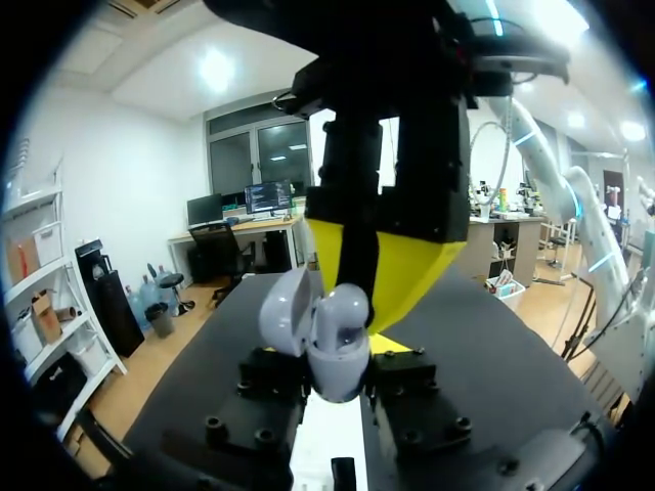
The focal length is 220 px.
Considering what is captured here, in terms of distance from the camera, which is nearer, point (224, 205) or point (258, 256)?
point (258, 256)

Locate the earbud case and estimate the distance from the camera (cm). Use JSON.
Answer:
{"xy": [338, 353], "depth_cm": 6.2}

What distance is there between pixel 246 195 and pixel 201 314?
1.447 meters

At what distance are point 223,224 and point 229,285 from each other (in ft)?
2.509

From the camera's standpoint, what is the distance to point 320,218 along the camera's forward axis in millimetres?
78

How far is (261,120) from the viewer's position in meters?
2.575

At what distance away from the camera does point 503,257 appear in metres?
1.407

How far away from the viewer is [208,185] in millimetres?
2814

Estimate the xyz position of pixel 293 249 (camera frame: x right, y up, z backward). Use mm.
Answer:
(-435, 12, -2109)

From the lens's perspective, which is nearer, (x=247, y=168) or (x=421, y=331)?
(x=421, y=331)

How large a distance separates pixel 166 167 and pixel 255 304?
2.749m

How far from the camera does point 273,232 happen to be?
87.03 inches

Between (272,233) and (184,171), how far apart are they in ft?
5.723

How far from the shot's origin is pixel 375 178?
3.26 inches

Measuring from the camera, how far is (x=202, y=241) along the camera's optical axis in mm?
1652

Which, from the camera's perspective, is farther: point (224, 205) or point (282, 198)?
point (224, 205)

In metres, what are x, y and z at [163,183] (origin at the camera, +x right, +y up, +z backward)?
(-2.176, 0.835, -1.947)

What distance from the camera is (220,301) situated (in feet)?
6.481
